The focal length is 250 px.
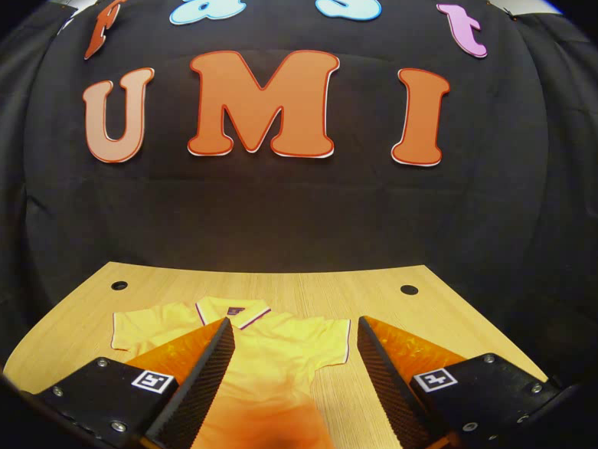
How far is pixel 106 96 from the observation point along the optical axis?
1.445 feet

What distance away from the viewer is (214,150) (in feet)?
1.77

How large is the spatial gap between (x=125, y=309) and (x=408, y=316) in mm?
673

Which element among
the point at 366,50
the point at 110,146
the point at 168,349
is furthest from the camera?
the point at 110,146

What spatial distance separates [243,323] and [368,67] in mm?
739

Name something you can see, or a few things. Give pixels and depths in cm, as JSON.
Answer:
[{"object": "yellow short-sleeved polo shirt", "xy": [266, 362], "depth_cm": 36.1}, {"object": "wooden table", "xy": [382, 299], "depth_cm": 58.2}]

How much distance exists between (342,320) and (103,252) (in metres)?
0.80

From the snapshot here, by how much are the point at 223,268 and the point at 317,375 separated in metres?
0.47

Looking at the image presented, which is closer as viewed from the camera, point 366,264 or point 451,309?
point 451,309

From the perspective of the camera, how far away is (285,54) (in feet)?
1.48

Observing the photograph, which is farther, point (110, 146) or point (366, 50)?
point (110, 146)

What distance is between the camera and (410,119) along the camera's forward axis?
0.54 meters

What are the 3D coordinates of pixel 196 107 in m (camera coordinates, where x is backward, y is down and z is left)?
(-0.491, -0.317, 0.246)

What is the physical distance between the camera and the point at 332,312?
1.745 ft

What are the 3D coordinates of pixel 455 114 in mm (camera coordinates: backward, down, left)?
(-533, -350, -454)

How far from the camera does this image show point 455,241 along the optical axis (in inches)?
27.55

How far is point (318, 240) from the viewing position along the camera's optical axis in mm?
682

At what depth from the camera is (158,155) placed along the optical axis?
0.54 meters
